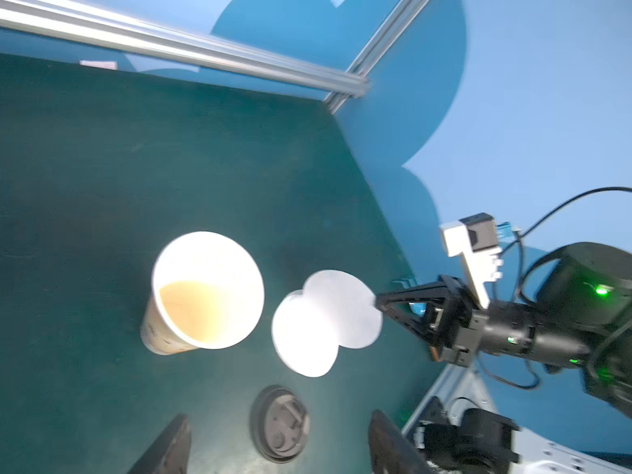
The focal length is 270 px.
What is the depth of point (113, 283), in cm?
32.2
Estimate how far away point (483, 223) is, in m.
0.276
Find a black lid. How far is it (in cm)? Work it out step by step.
Pixel: (278, 415)
Endpoints: (251, 424), (309, 424)
Size in the image = 309 - 251 = 58 px
True size ≈ 8.1 cm
Distance from the camera = focal length · true size / size in the image = 270 · 8.1 / 58 = 37.7 cm
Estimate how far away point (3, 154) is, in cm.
30.7
